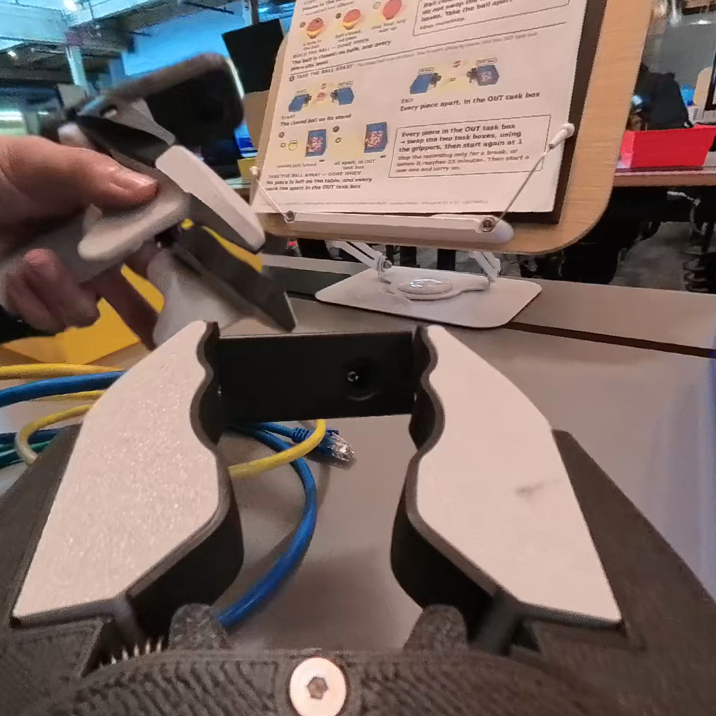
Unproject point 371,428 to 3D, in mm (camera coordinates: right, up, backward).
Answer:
(7, -46, -313)

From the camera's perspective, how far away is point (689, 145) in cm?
146.9

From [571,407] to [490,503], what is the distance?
0.280 meters

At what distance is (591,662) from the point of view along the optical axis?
59mm

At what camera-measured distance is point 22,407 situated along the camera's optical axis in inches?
13.72

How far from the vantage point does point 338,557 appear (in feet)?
0.712

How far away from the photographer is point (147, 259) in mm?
238

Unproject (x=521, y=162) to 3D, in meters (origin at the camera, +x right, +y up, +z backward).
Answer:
(0.127, 0.155, -0.388)

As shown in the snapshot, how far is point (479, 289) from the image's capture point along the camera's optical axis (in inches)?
21.90

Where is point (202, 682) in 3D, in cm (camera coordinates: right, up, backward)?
(-1.7, -3.4, -4.9)

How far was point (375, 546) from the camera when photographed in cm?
22.4

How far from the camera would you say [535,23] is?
0.394m

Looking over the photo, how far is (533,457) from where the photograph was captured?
8.7cm
